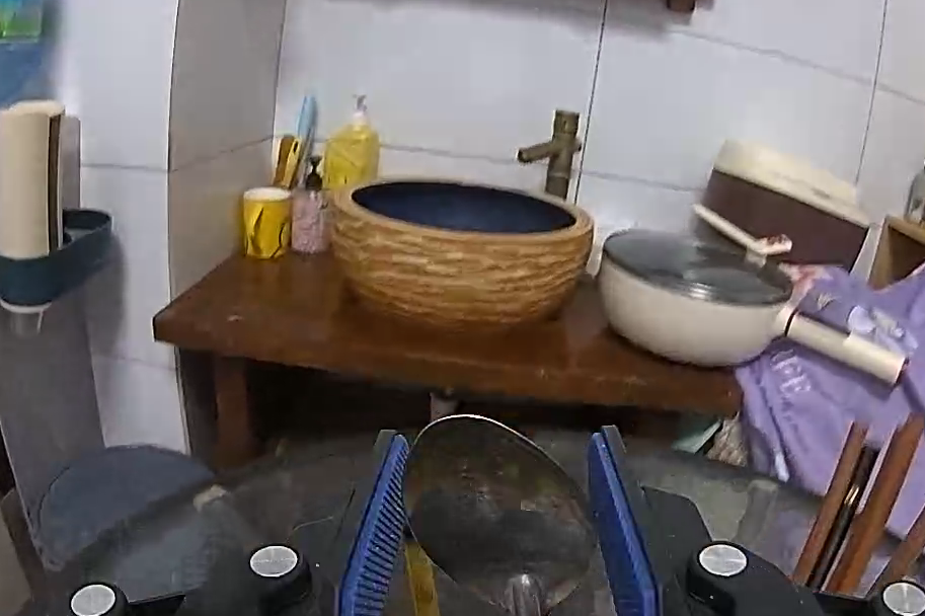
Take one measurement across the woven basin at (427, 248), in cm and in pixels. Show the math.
Actual span ≈ 34.5 cm
Edges: (332, 241), (583, 267)
Span in pixels = √((583 - 332)² + (267 - 241)²) = 252 px
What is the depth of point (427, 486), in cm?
13.0
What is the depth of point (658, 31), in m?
1.072
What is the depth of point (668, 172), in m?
1.158
